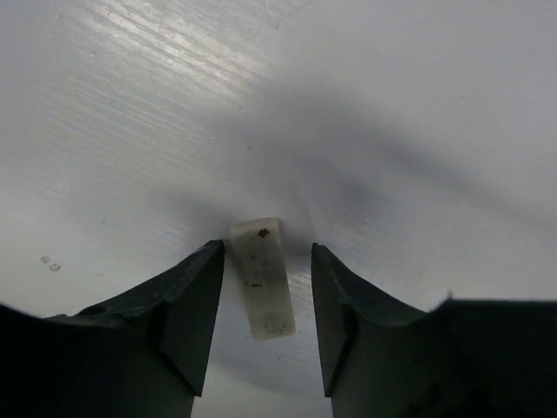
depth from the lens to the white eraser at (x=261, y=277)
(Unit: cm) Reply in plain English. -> The z-distance from the camera to the white eraser at (x=261, y=277) is 14.5 cm.
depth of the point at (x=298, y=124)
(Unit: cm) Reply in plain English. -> The z-distance from the camera to the point at (x=298, y=124) is 13.9 cm.
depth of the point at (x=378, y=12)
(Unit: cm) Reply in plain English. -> The z-distance from the camera to the point at (x=378, y=12) is 12.9 cm.
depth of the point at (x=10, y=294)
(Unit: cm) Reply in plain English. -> The z-distance from the camera to the point at (x=10, y=294) is 15.0 cm.
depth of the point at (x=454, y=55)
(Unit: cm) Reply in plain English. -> The z-distance from the camera to the point at (x=454, y=55) is 13.5 cm.
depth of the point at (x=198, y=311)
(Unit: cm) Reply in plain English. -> The z-distance from the camera to the point at (x=198, y=311) is 8.0 cm.
